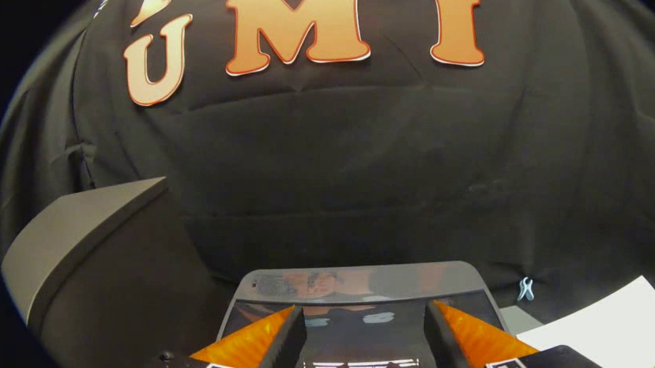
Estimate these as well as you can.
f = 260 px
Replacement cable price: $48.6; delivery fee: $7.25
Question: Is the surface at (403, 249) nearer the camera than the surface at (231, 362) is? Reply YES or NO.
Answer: NO.

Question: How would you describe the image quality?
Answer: A bit soft, with wide-angle distortion

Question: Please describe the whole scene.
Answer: A wide-angle view shows dark, wrinkled fabric with orange letters near the top. In front of it is a glossy dark object with a grey rim, with orange and black gripper fingers at the bottom edge. A curved grey object sits on the left, and a white sheet and a small pale blue clip-like item are on the right.

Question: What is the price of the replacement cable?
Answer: $48.6

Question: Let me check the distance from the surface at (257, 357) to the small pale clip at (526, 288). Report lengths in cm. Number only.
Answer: 127.2

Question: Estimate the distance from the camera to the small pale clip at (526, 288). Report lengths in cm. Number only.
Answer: 80.5

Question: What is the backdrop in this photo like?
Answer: It is a dark, slightly wrinkled cloth with orange lettering on it.

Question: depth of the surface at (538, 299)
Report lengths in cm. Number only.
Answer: 79.1

